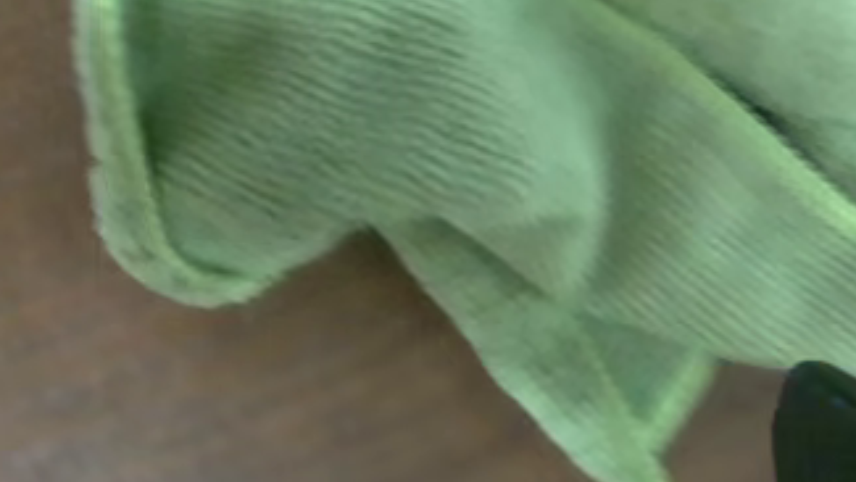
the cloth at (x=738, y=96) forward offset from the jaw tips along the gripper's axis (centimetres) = 7
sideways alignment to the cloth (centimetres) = right: 7
